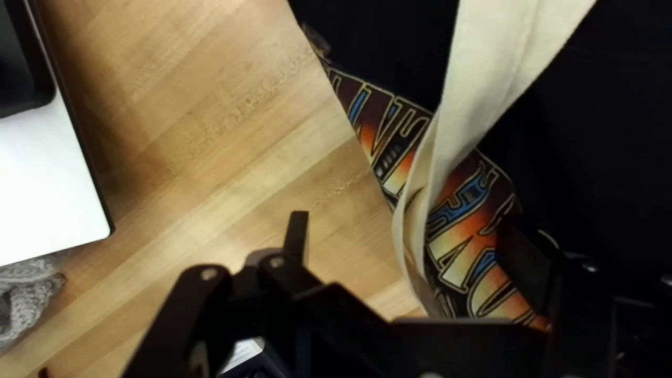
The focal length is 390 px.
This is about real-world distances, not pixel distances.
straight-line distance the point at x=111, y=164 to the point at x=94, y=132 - 0.024 metres
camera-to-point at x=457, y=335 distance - 0.092 metres
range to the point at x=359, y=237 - 0.278 metres
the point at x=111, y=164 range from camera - 0.275 metres
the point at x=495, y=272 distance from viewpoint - 0.150 metres
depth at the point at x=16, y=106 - 0.221 metres
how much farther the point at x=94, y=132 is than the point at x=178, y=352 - 0.185 metres
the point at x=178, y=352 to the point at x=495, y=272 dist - 0.118 metres
